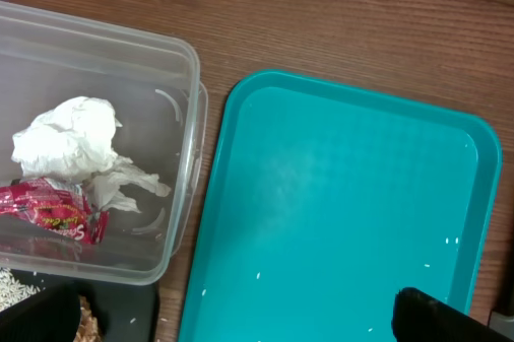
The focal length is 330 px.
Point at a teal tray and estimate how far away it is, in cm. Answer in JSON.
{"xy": [357, 171], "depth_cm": 35.8}
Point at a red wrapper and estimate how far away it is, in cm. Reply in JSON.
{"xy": [46, 202], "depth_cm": 28.7}
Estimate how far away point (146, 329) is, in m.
0.345
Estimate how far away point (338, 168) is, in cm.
35.6
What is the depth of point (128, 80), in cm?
33.5
